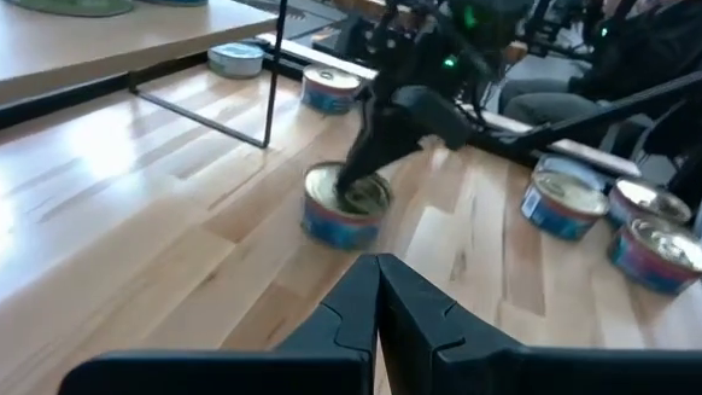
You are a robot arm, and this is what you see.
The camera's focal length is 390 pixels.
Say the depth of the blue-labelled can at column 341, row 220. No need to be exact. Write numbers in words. Three hundred thirty-nine millimetres
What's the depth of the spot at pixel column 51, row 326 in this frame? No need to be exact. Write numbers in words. Two hundred thirty-five millimetres
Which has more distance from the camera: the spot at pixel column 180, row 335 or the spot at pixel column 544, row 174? The spot at pixel column 544, row 174
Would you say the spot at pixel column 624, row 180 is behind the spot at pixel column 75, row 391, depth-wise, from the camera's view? Yes
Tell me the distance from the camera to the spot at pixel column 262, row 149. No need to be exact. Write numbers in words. Four hundred sixty-one millimetres
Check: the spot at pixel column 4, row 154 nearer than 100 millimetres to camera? No
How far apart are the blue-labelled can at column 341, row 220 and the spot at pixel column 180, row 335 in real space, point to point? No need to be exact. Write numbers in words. One hundred fifty-three millimetres
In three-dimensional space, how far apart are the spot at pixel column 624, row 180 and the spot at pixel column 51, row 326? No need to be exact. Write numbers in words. Six hundred twenty-four millimetres
